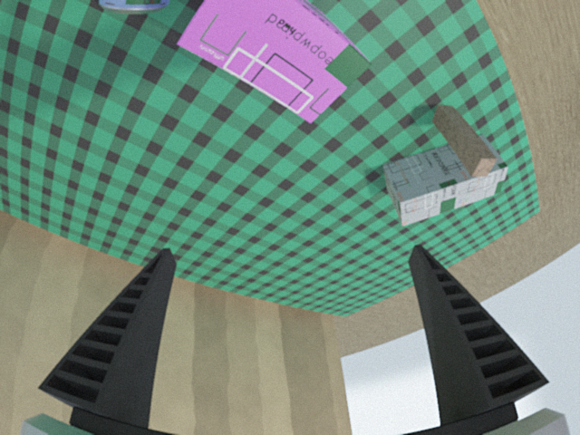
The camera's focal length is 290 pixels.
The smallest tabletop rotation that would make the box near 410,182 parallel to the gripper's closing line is 20°.
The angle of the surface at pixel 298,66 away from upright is 90°.
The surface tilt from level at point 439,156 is 90°.
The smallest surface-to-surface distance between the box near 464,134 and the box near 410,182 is 3.6 centimeters.
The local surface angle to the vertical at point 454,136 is 0°.
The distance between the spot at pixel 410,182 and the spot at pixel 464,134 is 8.9 centimeters.
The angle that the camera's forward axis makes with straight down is 52°.
